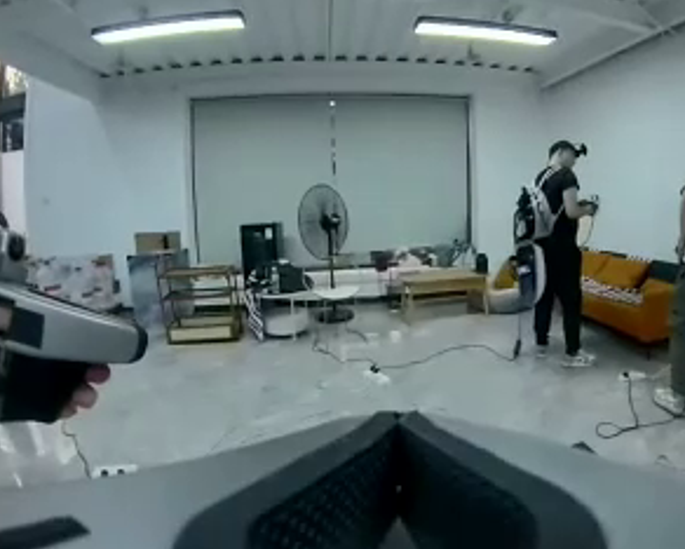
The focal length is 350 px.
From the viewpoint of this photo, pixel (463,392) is 2.17 metres away.
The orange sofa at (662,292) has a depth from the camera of 2.02 metres.
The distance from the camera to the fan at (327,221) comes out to 3.79 metres.
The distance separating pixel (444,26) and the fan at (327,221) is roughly 2.25 metres.
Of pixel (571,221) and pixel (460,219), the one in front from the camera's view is pixel (571,221).
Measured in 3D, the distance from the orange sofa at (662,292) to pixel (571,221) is 0.97 metres.
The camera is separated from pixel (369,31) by 2.99 metres.
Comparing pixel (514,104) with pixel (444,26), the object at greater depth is pixel (514,104).
